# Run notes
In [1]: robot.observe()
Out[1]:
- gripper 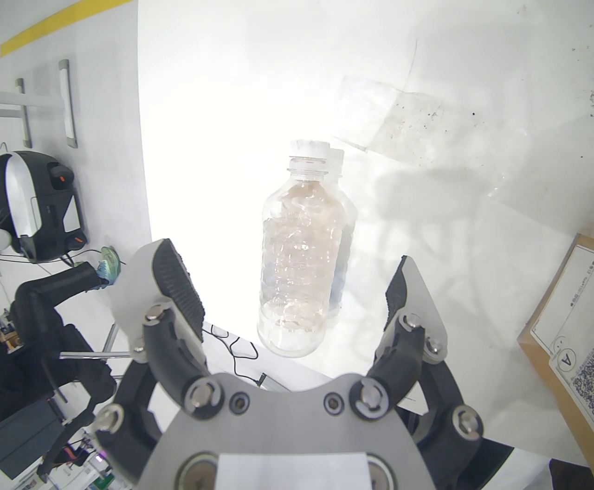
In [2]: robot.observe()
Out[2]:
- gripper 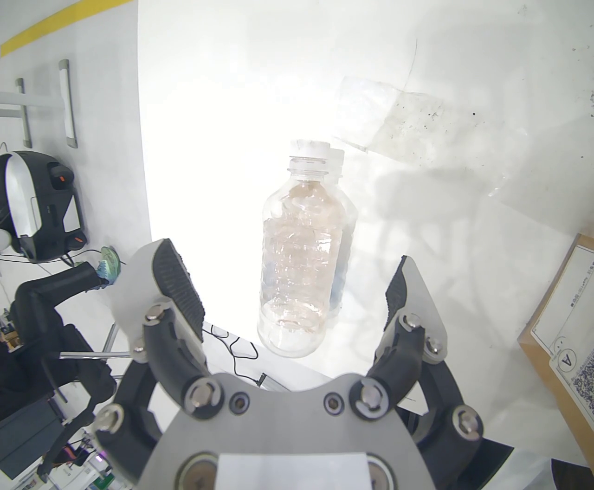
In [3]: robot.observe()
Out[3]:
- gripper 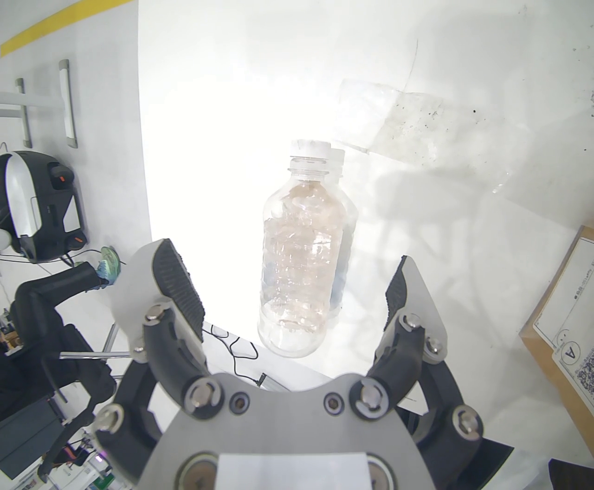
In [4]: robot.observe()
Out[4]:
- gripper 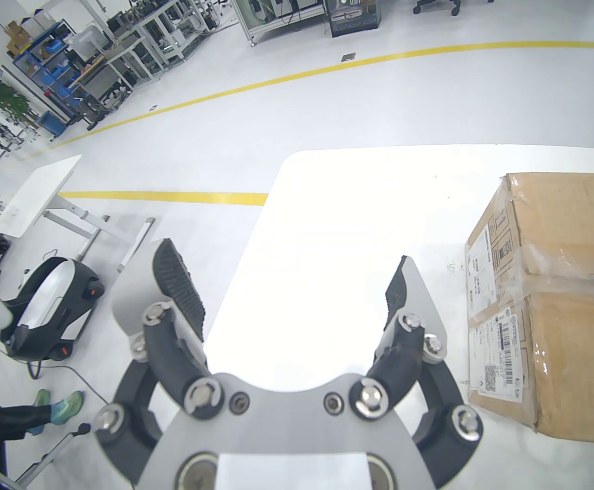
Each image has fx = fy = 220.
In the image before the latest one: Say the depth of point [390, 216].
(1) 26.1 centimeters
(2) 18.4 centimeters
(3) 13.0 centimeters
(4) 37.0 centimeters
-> (2) 18.4 centimeters
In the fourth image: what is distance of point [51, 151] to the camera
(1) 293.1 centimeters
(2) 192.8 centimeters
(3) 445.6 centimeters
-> (3) 445.6 centimeters
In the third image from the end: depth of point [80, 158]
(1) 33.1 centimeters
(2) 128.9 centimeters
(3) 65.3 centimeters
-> (2) 128.9 centimeters
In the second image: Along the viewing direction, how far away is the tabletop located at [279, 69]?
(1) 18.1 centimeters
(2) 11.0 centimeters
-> (1) 18.1 centimeters
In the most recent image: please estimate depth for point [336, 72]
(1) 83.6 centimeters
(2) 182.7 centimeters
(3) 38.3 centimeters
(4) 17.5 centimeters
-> (2) 182.7 centimeters
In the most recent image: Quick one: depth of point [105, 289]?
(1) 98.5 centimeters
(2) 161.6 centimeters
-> (2) 161.6 centimeters
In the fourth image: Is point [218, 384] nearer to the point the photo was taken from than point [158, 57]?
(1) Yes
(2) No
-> (1) Yes
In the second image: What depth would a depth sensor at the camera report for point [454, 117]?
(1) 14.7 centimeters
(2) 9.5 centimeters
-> (1) 14.7 centimeters
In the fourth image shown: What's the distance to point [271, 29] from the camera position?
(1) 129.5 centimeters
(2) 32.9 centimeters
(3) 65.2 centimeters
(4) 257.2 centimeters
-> (4) 257.2 centimeters
